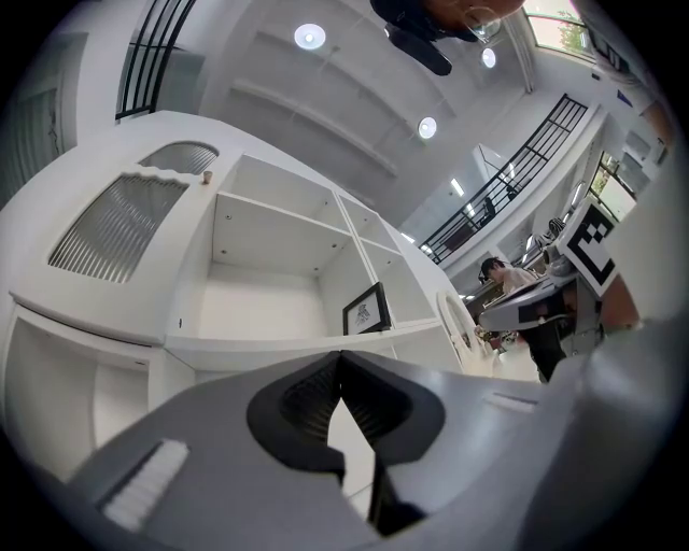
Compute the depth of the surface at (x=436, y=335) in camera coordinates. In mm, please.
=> 525 mm
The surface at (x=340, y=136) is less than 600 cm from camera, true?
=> Yep
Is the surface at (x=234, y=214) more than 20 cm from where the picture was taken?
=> Yep
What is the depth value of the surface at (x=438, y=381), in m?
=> 0.061 m
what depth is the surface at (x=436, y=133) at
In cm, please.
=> 277.2 cm
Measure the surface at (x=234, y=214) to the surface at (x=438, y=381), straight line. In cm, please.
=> 44.8 cm
